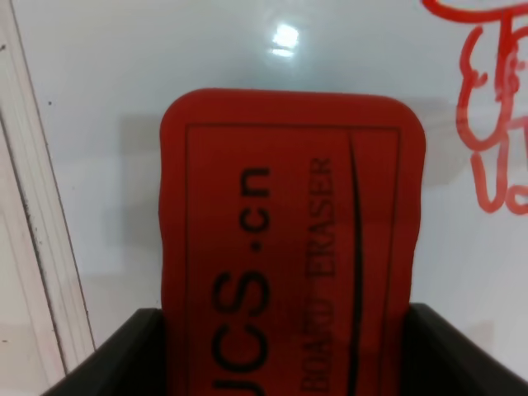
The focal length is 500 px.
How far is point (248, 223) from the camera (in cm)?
11.0
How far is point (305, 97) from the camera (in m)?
0.107
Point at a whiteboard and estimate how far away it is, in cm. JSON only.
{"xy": [247, 49], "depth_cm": 14.6}
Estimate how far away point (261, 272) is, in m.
0.112
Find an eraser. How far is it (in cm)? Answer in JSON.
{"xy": [289, 231], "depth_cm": 11.0}
